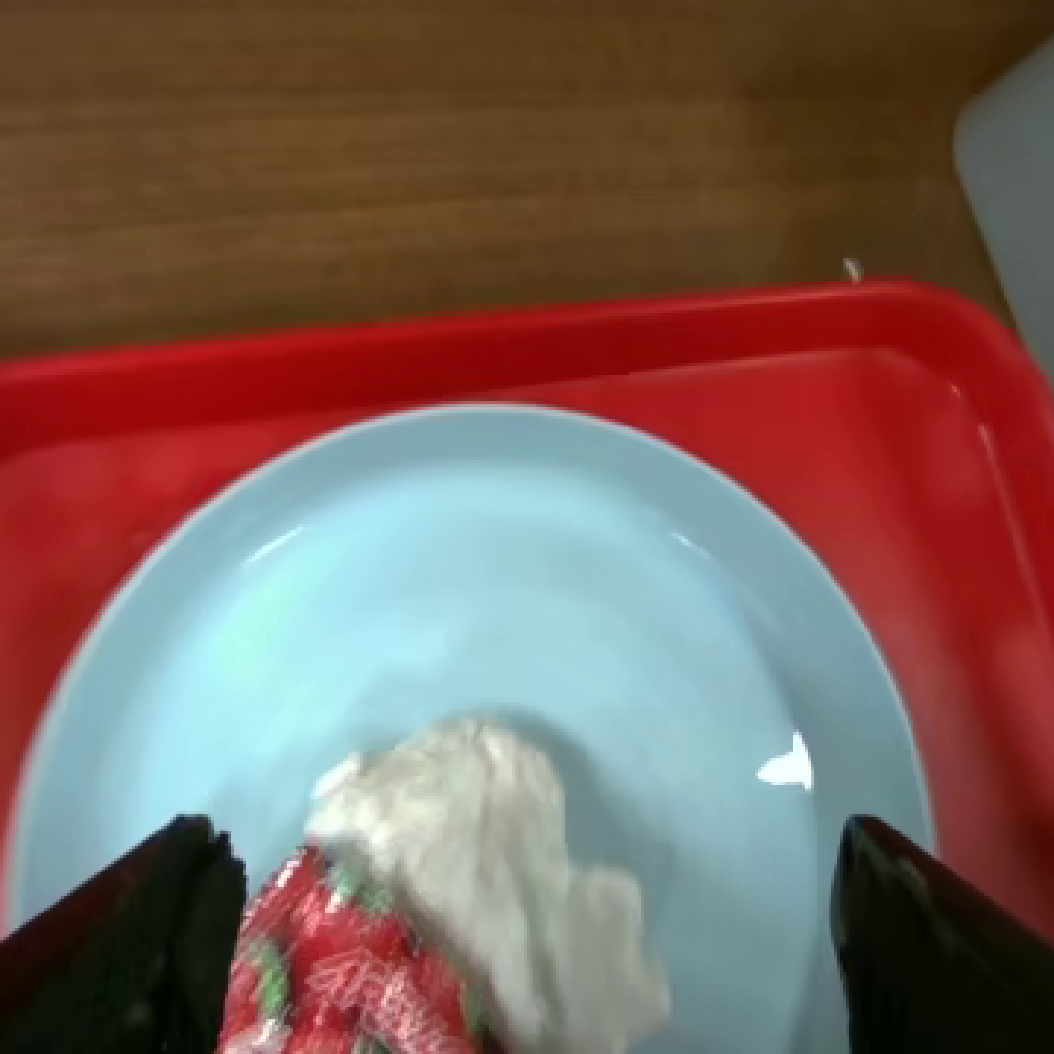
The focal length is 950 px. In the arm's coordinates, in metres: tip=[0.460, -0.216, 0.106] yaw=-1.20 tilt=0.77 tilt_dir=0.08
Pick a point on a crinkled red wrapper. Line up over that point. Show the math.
Crinkled red wrapper: at (344, 985)
Where the gripper would land: (402, 830)
Error right in the image ~ -0.008 m
Error up in the image ~ -0.027 m
Image right, in the arm's axes = (cos(yaw), sin(yaw)) = (cos(-1.20), sin(-1.20)) = (0.362, -0.932)
Image up, in the arm's axes = (-sin(yaw), cos(yaw)) = (0.932, 0.362)
Move = error right * image right + error up * image up = -0.008 * (0.362, -0.932) + (-0.027) * (0.932, 0.362) = (-0.028, -0.002) m
Target = tip + move = (0.460, -0.216) + (-0.028, -0.002) = (0.432, -0.218) m
Distance to move = sqrt((-0.028)**2 + (-0.002)**2) = 0.028 m
Lined up before moving (within 0.02 m)? 0.028 >= 0.02, so no
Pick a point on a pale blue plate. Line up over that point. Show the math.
Pale blue plate: at (493, 560)
Where the gripper would land: (402, 830)
Error right in the image ~ 0.020 m
Error up in the image ~ 0.058 m
Image right, in the arm's axes = (cos(yaw), sin(yaw)) = (cos(-1.20), sin(-1.20)) = (0.362, -0.932)
Image up, in the arm's axes = (-sin(yaw), cos(yaw)) = (0.932, 0.362)
Move = error right * image right + error up * image up = 0.020 * (0.362, -0.932) + 0.058 * (0.932, 0.362) = (0.061, 0.002) m
Target = tip + move = (0.460, -0.216) + (0.061, 0.002) = (0.521, -0.214) m
Distance to move = sqrt(0.061**2 + 0.002**2) = 0.061 m
Lined up before moving (within 0.02 m)? 0.061 >= 0.02, so no
